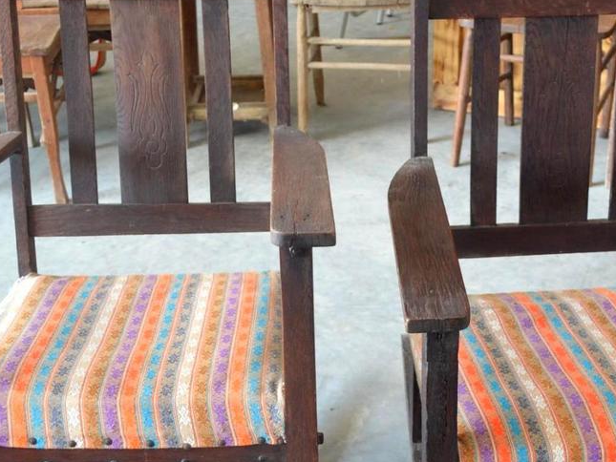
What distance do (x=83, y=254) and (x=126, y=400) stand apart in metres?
1.57

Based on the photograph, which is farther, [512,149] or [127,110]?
[512,149]

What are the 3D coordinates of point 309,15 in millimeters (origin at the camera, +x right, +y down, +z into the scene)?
(9, -744, 3658)

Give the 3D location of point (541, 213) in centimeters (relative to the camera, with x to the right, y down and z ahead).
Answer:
(37, -3, 162)

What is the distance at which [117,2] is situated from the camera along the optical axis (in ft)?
5.48

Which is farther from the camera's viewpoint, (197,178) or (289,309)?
(197,178)

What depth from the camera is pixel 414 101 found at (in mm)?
1576

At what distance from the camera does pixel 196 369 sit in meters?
1.38

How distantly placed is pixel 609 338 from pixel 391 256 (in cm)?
127

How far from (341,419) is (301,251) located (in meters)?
0.86

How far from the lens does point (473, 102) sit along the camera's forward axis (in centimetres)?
159

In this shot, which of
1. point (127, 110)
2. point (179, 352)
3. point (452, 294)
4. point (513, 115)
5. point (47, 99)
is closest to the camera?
point (452, 294)

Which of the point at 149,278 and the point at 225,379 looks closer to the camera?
the point at 225,379

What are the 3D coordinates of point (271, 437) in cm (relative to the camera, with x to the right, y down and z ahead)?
(-5, 27, 133)

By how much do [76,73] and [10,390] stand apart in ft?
1.88

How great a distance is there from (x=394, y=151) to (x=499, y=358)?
2.11m

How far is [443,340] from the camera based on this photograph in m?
1.22

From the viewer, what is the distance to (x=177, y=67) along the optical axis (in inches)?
66.5

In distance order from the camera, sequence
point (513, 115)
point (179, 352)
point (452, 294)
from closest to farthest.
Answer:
1. point (452, 294)
2. point (179, 352)
3. point (513, 115)

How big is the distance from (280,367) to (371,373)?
835 millimetres

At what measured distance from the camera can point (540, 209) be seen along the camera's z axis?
63.7 inches

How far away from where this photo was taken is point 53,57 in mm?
2966

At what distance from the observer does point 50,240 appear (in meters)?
2.96
